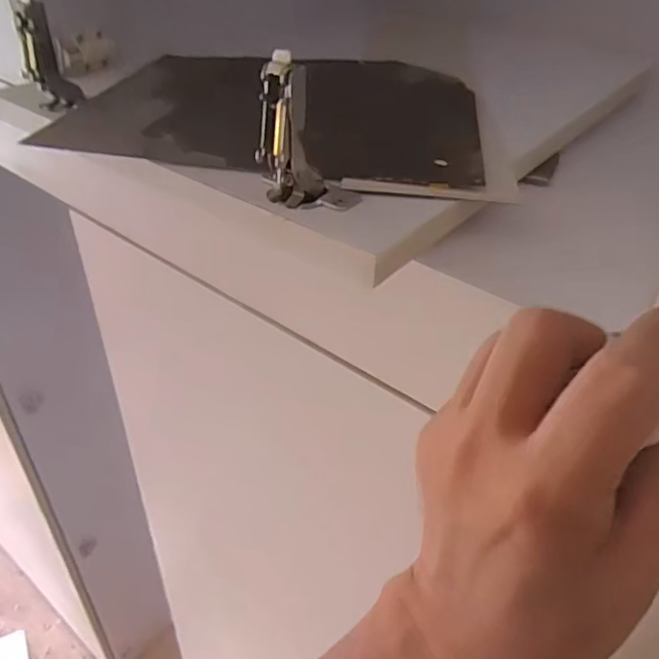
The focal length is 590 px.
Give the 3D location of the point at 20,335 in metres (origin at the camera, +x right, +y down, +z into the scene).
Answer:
(-0.645, 0.012, 1.214)

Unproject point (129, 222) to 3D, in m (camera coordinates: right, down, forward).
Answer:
(-0.171, -0.092, 0.495)

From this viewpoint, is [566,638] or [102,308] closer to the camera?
[566,638]

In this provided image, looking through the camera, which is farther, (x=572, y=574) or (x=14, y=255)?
(x=14, y=255)

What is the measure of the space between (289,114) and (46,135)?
192 millimetres

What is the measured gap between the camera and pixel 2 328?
3.807ft

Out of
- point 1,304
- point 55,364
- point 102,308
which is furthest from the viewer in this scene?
point 55,364

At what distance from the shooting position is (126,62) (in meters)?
0.53

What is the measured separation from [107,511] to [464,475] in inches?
64.01

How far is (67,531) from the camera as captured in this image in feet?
5.05

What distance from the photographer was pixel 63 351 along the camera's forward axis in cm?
134.8

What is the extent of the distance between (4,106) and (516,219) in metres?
0.40

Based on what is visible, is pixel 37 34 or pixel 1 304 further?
pixel 1 304

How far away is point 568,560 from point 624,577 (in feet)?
0.08

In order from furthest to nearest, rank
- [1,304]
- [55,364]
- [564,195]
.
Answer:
[55,364] → [1,304] → [564,195]

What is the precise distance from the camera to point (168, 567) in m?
0.92

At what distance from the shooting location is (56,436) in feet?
4.59

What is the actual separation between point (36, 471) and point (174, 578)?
651mm

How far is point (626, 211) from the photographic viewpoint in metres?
0.36

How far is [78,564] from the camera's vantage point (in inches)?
61.83

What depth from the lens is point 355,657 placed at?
242 millimetres

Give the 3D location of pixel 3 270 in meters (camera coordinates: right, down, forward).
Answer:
(-0.639, -0.115, 1.135)

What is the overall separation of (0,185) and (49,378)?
1.477 ft
